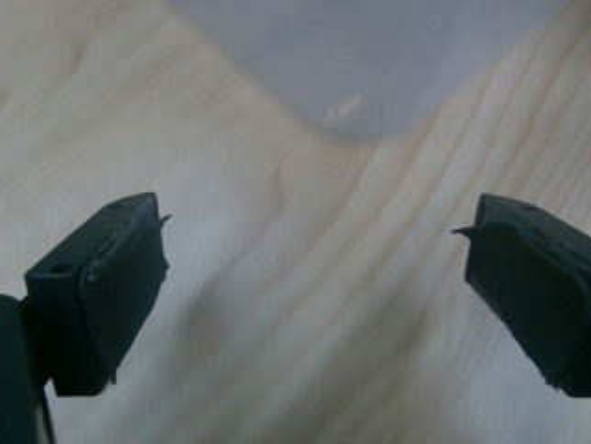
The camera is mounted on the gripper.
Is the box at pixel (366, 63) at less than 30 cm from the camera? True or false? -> true
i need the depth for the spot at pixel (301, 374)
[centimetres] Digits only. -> 10.8
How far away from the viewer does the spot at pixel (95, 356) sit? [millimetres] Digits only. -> 71
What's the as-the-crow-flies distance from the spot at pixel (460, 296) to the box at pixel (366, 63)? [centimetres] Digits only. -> 9.3
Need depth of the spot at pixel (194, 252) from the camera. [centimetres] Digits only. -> 12.2
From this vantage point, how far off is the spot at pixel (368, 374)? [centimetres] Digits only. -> 10.9
